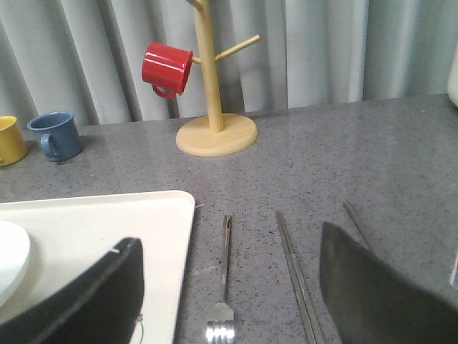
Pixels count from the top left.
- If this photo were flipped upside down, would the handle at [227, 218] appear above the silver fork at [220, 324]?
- No.
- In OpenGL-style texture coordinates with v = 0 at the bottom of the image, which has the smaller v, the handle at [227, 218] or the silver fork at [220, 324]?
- The silver fork.
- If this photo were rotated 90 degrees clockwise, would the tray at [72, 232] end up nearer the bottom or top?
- Top.
